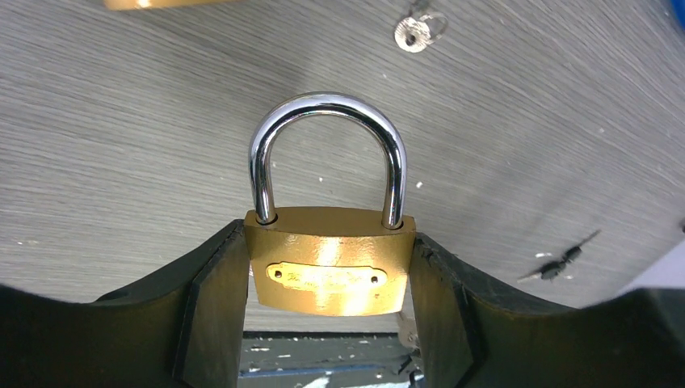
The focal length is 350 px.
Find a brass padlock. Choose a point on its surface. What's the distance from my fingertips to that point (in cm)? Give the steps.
Where the fingertips would meet: at (335, 237), depth ≈ 14.9 cm
Brass padlock: at (329, 252), depth ≈ 13.4 cm
Forward = object depth − fingertip depth = 13.4 − 14.9 = -1.5 cm
Right of the fingertips ≈ -0.2 cm
Down from the fingertips ≈ 0.4 cm
Total distance = √(forward² + right² + down²) = √((-1.5)² + (-0.2)² + 0.4²) = 1.6 cm
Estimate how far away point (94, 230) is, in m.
0.209
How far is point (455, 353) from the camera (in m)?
0.088
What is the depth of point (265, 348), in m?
0.346
